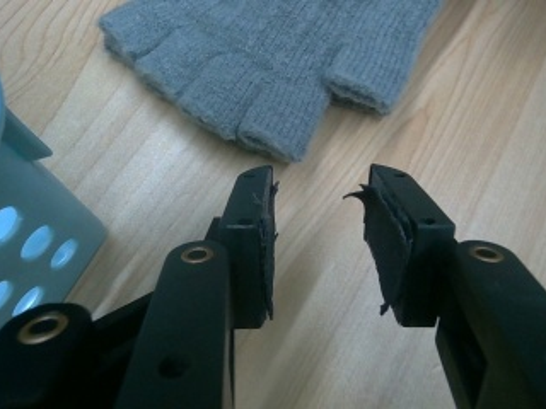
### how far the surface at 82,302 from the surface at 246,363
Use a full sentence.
The estimated distance from the surface at 246,363 to the surface at 82,302 is 2.3 inches.

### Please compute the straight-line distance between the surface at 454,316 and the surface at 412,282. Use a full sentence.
The 3D distance between the surface at 454,316 and the surface at 412,282 comes to 0.4 inches.

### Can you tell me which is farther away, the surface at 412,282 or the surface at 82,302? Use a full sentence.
Of the pair the surface at 412,282 and the surface at 82,302, the one farther out is the surface at 82,302.

